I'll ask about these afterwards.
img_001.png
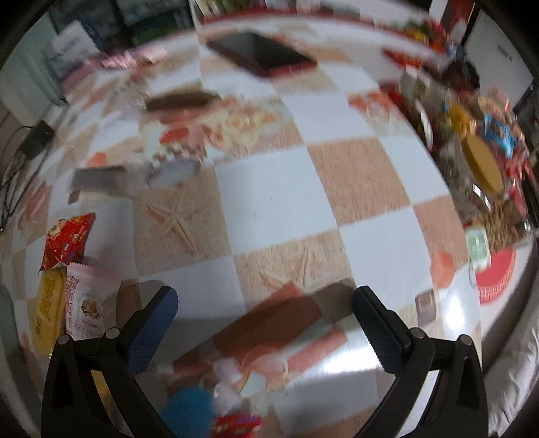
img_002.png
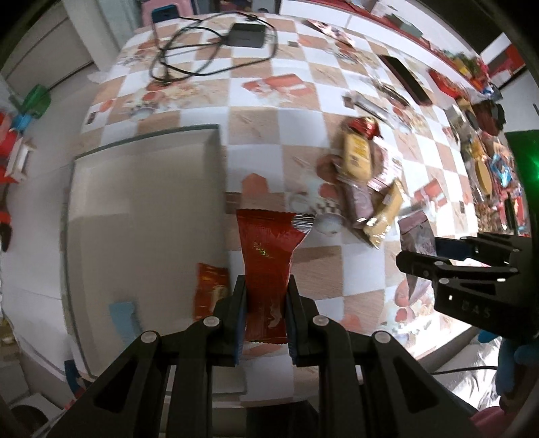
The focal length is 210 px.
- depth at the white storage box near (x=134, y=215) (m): 0.208
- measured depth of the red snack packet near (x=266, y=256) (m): 0.098
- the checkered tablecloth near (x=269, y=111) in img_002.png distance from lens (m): 0.249
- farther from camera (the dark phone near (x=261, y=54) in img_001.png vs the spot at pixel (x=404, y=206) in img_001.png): dark phone near (x=261, y=54) in img_001.png
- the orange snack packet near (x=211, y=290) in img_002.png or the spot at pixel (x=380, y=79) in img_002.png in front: orange snack packet near (x=211, y=290) in img_002.png
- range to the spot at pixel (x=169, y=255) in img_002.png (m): 0.207
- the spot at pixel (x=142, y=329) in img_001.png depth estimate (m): 0.071
